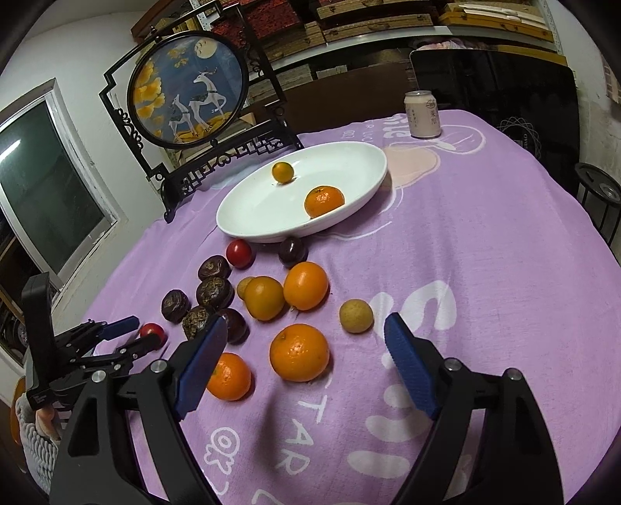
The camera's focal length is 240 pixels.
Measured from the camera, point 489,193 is 0.207 m away.
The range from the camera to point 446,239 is 0.191 m.
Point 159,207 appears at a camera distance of 1.322 m.
